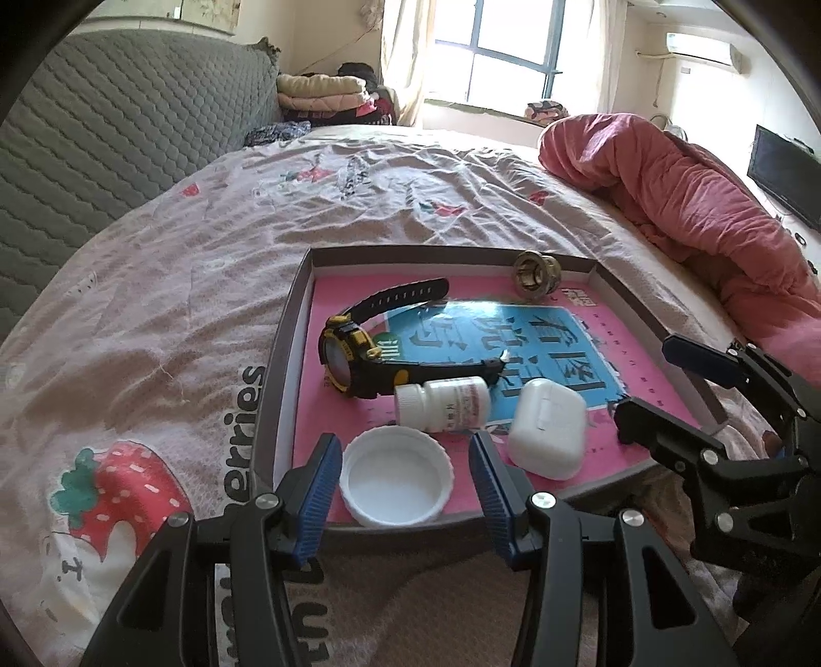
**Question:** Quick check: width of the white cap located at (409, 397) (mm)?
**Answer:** Probably around 16 mm.

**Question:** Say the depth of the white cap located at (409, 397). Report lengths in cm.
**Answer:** About 15.1 cm.

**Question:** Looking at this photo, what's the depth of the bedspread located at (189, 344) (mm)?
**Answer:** Approximately 190 mm.

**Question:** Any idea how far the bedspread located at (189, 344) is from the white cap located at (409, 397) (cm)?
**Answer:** Estimated: 16.7 cm.

